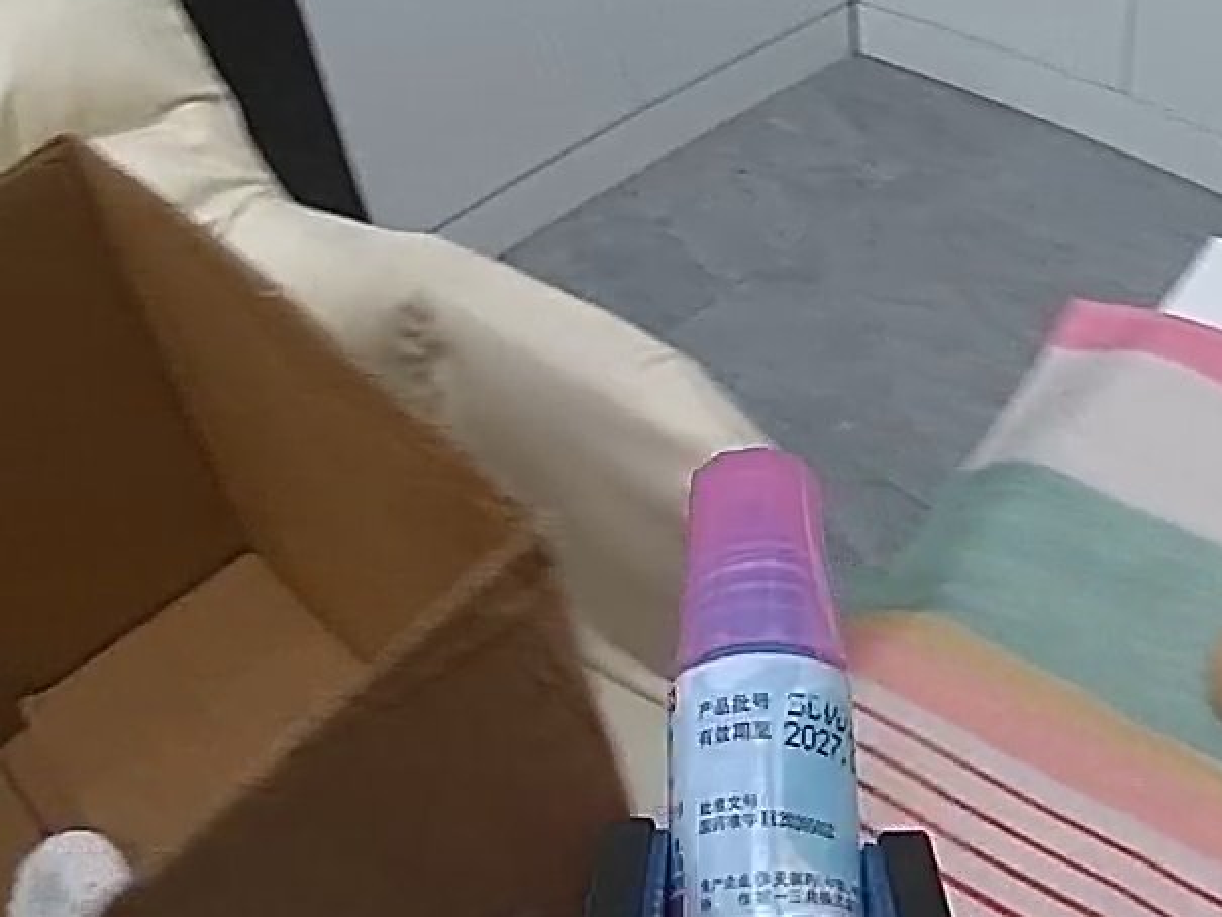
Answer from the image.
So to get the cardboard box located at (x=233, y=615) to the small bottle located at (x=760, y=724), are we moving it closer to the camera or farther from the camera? closer
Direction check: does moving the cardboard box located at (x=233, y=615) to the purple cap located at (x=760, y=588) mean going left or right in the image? right
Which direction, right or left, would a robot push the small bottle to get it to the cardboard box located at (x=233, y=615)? left
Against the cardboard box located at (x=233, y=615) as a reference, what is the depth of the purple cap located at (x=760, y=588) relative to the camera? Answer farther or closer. closer
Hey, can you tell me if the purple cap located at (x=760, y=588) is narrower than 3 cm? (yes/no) yes
